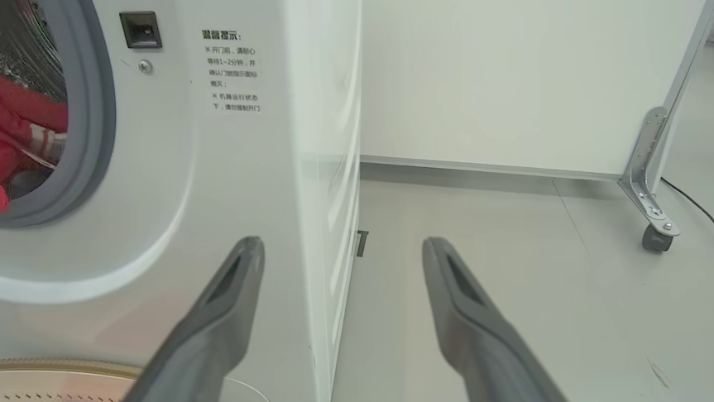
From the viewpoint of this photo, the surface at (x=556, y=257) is 76.2 cm away.
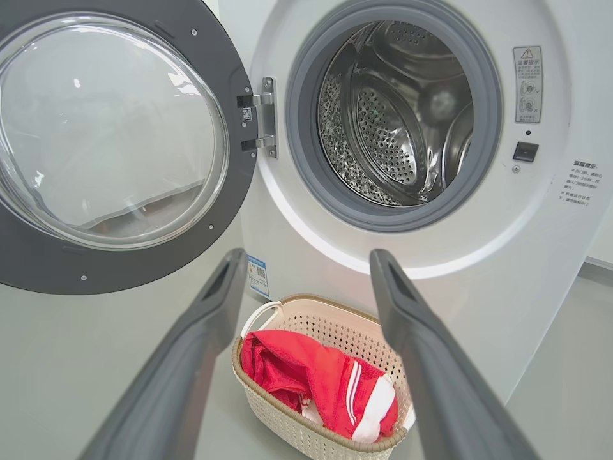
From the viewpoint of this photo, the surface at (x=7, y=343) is 63.4 cm away.
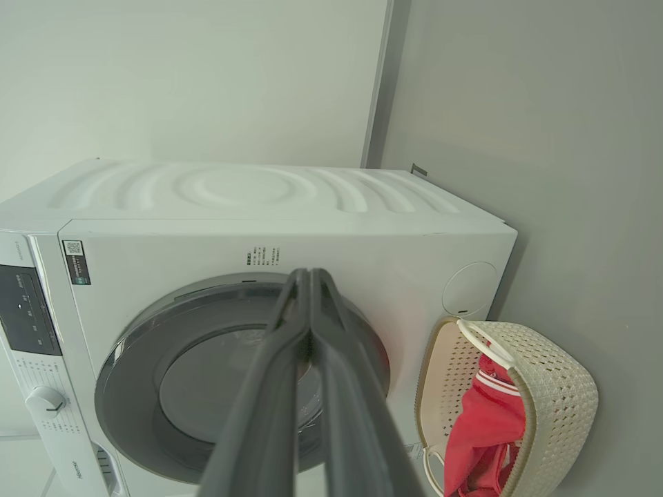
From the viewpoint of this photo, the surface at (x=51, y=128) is 74.0 cm away.
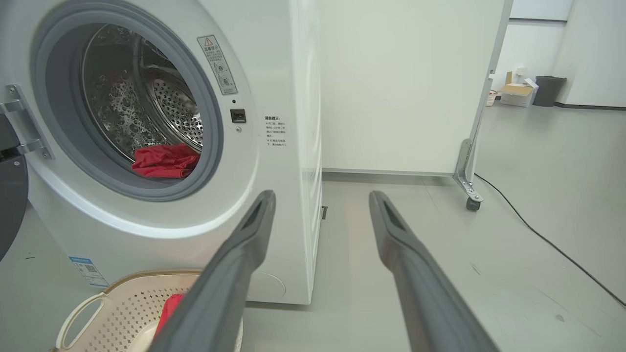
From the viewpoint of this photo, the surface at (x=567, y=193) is 94.6 cm away.
